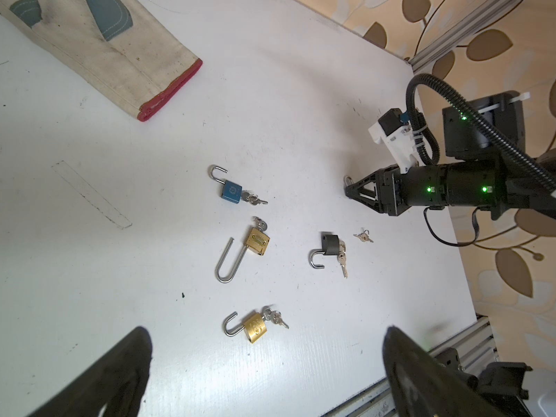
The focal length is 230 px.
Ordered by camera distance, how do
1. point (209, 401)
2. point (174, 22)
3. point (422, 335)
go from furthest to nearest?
point (422, 335) → point (174, 22) → point (209, 401)

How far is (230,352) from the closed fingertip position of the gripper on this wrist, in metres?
0.220

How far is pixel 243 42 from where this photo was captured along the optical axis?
0.397 metres

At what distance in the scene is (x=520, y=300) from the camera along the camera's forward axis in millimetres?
590

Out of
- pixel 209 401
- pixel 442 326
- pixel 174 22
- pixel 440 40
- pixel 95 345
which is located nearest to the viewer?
pixel 95 345

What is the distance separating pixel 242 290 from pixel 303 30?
19.75 inches

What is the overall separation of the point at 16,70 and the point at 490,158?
52.6 centimetres

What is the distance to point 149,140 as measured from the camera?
280 millimetres

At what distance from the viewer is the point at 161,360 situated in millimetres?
239

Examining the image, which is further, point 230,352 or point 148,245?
point 230,352

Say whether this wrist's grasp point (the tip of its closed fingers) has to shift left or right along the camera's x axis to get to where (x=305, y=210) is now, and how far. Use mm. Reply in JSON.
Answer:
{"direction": "right", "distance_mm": 49}

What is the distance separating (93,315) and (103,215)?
0.303ft

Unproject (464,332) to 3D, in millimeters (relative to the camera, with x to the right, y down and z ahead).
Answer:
(432, 268, 558)

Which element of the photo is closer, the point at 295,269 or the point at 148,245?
the point at 148,245

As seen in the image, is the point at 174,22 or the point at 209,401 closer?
the point at 209,401

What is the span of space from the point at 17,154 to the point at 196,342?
252 millimetres

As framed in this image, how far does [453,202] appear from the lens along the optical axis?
12.43 inches

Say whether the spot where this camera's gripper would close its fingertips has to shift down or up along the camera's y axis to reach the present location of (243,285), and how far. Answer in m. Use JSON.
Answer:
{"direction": "down", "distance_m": 0.043}

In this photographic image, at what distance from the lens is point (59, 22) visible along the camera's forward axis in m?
0.239

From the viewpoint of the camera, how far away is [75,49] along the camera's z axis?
0.800 ft

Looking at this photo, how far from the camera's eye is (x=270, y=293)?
0.321 meters

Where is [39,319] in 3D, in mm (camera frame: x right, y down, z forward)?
(-213, 93, 198)

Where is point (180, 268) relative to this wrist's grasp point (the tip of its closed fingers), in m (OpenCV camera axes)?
(-0.110, 0.015, 0.173)

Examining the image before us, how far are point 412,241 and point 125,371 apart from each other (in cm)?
57.1

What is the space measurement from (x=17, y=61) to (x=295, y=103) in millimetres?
365

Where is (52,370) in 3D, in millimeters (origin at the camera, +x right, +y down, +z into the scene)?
(-198, 134, 196)

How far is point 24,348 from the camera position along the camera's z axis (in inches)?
7.46
